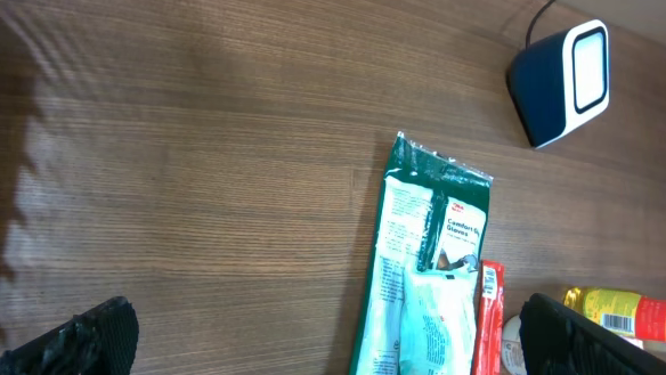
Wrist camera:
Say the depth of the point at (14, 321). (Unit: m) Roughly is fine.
0.24 metres.
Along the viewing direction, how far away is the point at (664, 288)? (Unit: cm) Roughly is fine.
52 centimetres.
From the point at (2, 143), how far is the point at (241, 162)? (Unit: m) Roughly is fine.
0.16 metres.
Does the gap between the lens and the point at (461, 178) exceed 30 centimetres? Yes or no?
Yes.
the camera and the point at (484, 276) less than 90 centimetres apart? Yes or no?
Yes.
